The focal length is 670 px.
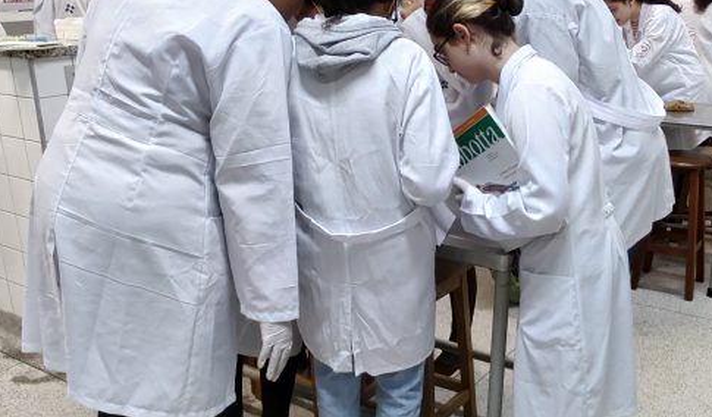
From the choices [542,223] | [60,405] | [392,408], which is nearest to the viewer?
[542,223]

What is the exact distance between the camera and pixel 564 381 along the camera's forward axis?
4.62ft

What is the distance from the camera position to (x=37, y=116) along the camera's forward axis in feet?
7.04

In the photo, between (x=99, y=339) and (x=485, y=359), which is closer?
(x=99, y=339)

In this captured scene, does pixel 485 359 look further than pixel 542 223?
Yes

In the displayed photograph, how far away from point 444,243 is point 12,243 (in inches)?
67.5

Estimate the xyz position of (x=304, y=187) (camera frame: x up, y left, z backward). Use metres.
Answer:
(0.05, 0.10, -1.34)

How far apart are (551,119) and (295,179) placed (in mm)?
520

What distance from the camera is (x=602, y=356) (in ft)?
4.63

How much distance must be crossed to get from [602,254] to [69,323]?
1.06m

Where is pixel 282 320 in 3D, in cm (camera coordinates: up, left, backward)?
(-20, 13, -127)

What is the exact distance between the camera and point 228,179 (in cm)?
120

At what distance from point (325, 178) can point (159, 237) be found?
1.06 ft

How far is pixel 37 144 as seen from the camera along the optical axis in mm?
2178

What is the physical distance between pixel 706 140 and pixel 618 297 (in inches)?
83.2

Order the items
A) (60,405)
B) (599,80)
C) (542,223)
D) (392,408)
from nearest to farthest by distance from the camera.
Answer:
(542,223) < (392,408) < (599,80) < (60,405)

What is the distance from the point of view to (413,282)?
1.38 m

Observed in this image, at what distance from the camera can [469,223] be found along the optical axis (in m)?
1.36

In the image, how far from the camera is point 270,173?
1190 mm

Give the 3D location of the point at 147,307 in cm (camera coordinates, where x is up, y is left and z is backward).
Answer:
(-18, 38, -128)

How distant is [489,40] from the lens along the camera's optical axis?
4.33 feet

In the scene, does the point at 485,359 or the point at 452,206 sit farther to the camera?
the point at 485,359

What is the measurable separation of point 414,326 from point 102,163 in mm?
688
